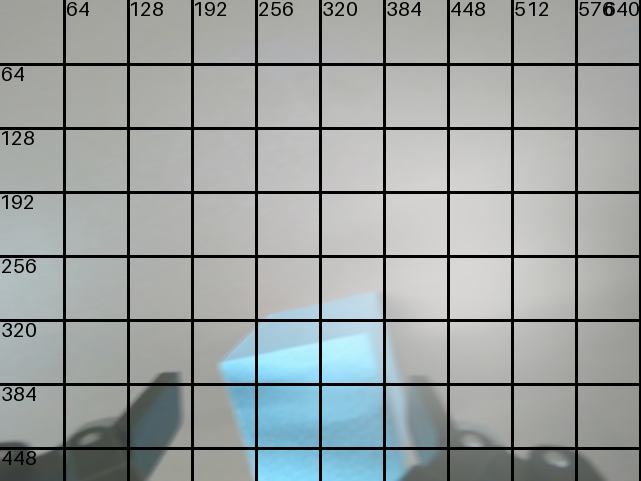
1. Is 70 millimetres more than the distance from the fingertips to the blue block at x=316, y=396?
yes
